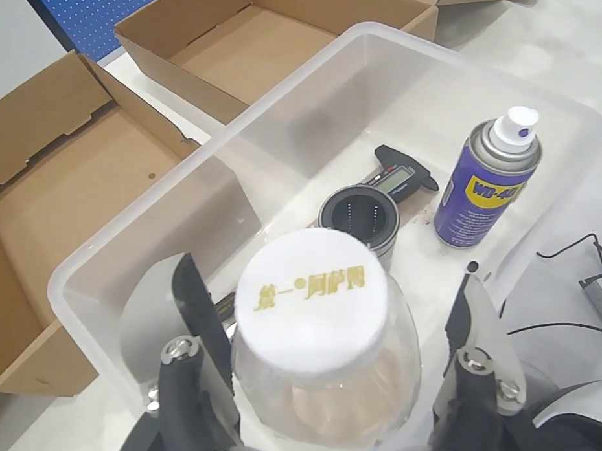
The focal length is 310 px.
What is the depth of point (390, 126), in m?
0.304
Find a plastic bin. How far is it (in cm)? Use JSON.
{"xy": [378, 85], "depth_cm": 27.0}
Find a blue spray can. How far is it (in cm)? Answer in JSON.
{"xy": [501, 152], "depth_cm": 16.8}
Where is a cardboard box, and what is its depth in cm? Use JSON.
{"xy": [225, 35], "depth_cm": 43.0}
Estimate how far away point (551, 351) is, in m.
0.868
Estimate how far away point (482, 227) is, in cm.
22.1
